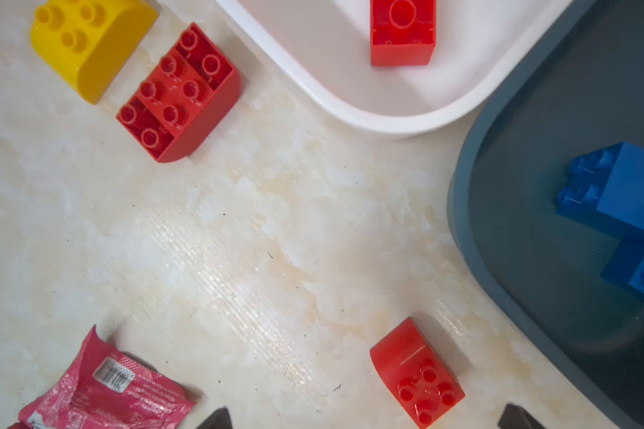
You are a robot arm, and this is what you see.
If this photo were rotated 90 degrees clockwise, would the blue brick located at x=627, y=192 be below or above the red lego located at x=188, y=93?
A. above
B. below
B
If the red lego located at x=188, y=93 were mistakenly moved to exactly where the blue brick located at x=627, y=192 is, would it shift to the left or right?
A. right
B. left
A
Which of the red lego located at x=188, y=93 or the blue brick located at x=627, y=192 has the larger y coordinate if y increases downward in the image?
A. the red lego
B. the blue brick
B
